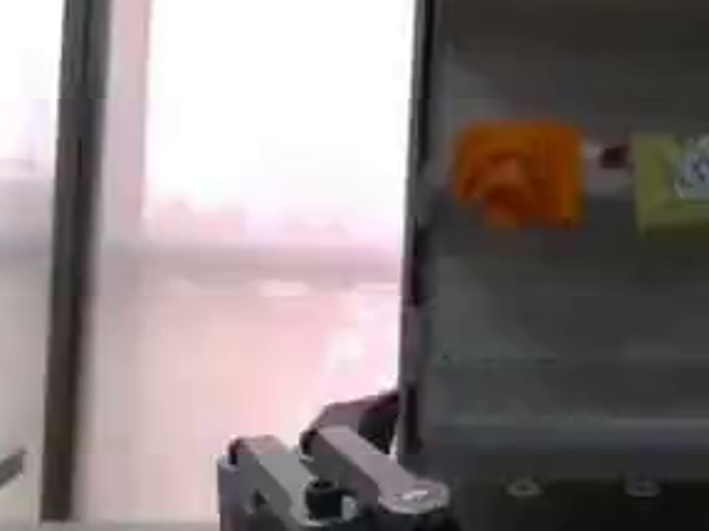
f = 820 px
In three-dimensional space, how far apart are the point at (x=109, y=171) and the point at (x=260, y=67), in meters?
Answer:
Best guess: 0.38 m.
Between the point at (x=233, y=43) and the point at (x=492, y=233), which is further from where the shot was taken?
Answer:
The point at (x=233, y=43), it's more distant.
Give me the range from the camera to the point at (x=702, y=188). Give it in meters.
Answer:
1.11 m or so.
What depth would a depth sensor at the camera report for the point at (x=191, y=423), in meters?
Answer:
It's 1.80 m away.
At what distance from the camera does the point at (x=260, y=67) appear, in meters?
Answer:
About 1.74 m.
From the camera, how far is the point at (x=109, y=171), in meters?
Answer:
Roughly 1.80 m from the viewpoint.
